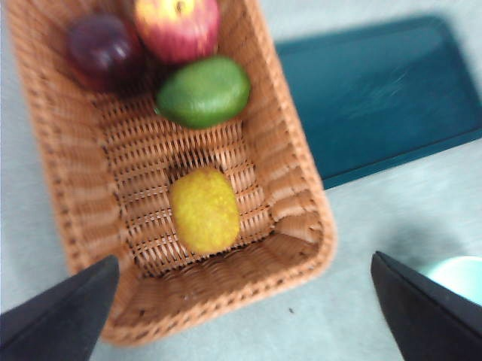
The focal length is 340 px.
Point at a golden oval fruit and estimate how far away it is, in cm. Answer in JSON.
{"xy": [203, 209], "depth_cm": 26.4}
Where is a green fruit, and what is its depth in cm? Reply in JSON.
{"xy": [203, 91], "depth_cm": 27.7}
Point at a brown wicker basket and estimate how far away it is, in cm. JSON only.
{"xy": [290, 143], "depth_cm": 28.4}
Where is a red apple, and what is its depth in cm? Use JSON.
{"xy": [178, 28], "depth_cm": 26.7}
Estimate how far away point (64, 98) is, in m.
0.28
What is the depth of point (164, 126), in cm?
31.7
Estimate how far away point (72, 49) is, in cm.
26.1
